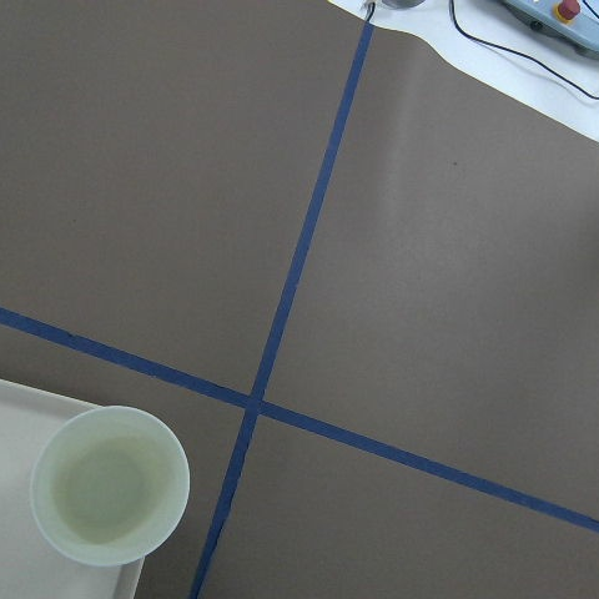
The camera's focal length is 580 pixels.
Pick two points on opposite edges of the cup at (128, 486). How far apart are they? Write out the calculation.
Actual span ≈ 7.5 cm
Endpoints: (31, 486), (189, 486)
Apparent span = 189 − 31 = 158 px
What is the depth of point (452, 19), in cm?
78.0
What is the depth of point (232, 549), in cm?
37.7
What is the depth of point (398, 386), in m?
0.46
